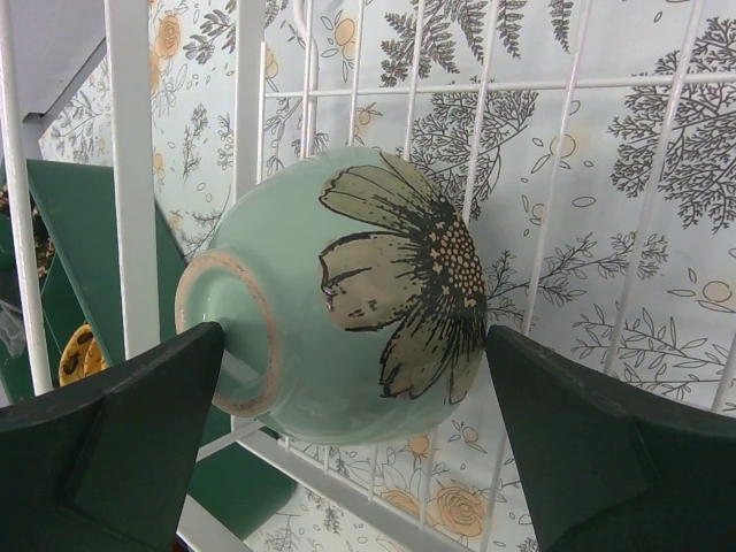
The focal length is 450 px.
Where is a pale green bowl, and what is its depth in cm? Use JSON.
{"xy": [338, 276], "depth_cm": 12.2}
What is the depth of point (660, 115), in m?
0.150
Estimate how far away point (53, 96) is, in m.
0.435
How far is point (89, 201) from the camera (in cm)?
30.7
